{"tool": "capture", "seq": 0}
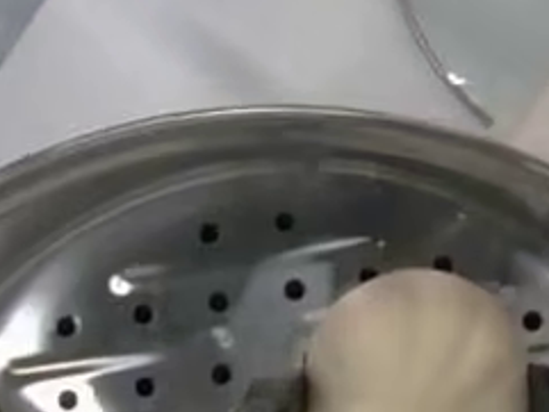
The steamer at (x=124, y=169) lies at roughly 8.8 inches from the camera.
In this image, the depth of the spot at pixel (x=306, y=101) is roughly 15.9 inches.
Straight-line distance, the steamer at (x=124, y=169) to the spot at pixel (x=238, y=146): 1.3 inches.
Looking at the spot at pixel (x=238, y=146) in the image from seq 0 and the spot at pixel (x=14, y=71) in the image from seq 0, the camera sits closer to the spot at pixel (x=238, y=146) in the image from seq 0.
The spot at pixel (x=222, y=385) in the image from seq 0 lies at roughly 10.4 inches from the camera.
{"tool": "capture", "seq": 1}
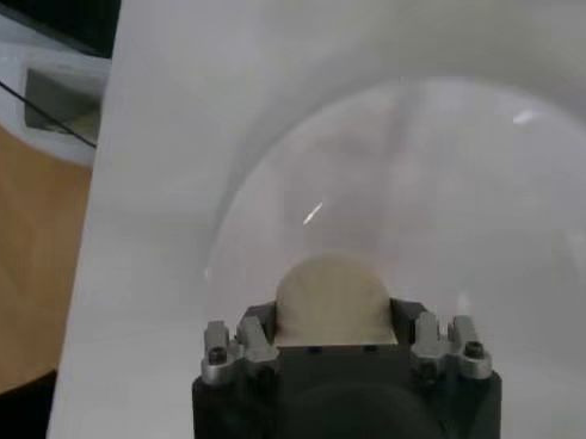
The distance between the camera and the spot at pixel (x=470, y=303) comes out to 10.5 inches.
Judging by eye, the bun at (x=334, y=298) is 9.0 inches from the camera.
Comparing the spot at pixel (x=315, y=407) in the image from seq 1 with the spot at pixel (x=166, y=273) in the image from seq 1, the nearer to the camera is the spot at pixel (x=315, y=407) in the image from seq 1.
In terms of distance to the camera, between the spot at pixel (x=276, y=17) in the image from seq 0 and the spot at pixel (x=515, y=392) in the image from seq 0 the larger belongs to the spot at pixel (x=276, y=17) in the image from seq 0.
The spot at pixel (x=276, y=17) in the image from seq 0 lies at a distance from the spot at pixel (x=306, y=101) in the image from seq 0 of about 1.9 inches.
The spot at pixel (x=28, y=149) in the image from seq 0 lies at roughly 16.4 inches from the camera.
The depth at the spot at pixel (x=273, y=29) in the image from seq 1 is 11.6 inches.
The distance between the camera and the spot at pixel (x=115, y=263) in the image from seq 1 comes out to 12.0 inches.
